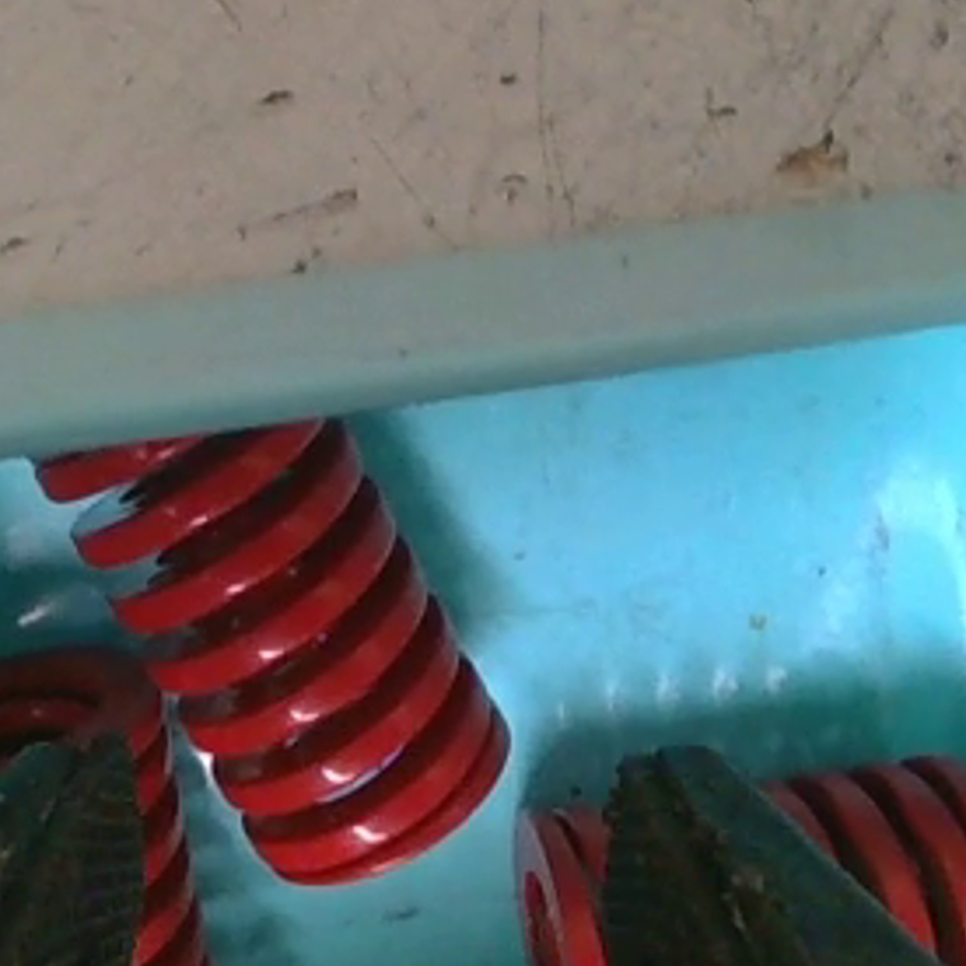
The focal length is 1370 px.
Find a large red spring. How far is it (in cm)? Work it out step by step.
Position in the image: (344, 726)
Edges: (172, 691), (411, 558)
Size in the image = √((411 - 172)² + (691 - 558)²) = 274 px
Actual size ≈ 2.6 cm
Distance = focal length · actual size / size in the image = 1370 · 2.6 / 274 = 13.0 cm
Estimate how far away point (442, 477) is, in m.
0.155
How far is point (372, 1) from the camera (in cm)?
14.6
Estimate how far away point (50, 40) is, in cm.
14.3
